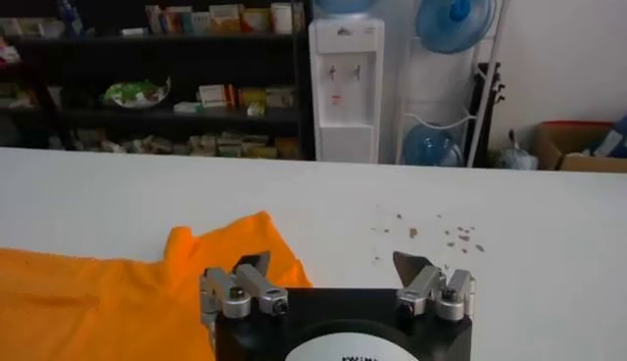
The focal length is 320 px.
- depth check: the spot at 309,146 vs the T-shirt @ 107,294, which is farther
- The spot at 309,146 is the more distant one.
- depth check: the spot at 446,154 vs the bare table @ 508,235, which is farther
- The spot at 446,154 is the more distant one.
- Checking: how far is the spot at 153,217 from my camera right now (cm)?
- 41.5 centimeters or so.
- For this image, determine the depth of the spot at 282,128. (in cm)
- Maybe 186.4 centimeters.
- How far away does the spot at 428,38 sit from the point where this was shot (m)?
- The spot at 428,38 sits about 1.237 meters away.
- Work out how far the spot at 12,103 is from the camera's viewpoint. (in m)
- Approximately 1.963 meters.
